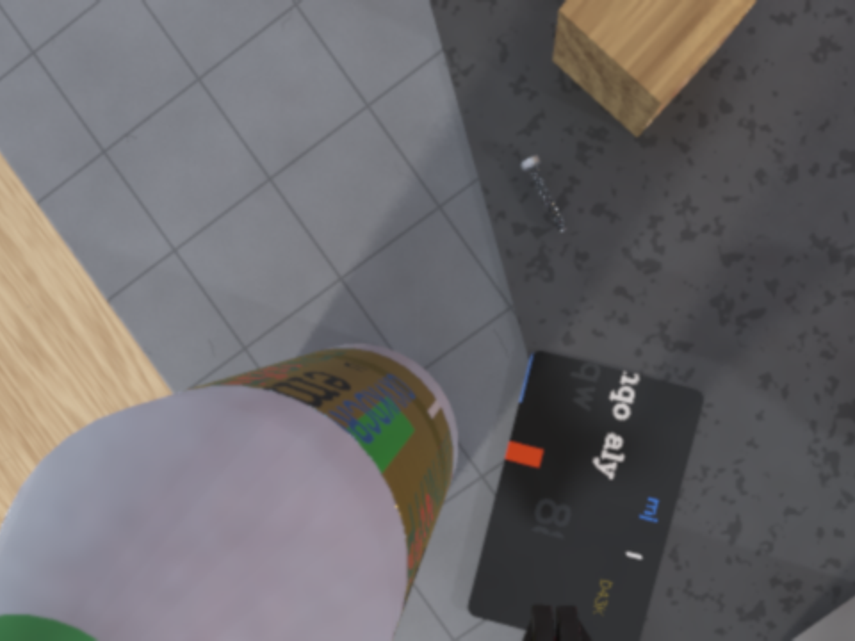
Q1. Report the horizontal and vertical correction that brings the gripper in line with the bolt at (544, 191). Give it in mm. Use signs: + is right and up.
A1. (-1, 110)

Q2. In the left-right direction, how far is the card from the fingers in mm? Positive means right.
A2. 12

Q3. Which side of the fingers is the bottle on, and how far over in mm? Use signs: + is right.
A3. -47

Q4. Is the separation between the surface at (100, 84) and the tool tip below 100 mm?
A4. no

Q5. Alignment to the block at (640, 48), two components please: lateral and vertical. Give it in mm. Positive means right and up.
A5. (21, 140)

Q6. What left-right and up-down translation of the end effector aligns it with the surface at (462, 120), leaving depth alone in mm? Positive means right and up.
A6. (-26, 132)

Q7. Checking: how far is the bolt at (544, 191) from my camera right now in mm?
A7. 188

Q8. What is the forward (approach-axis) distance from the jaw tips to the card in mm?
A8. 41

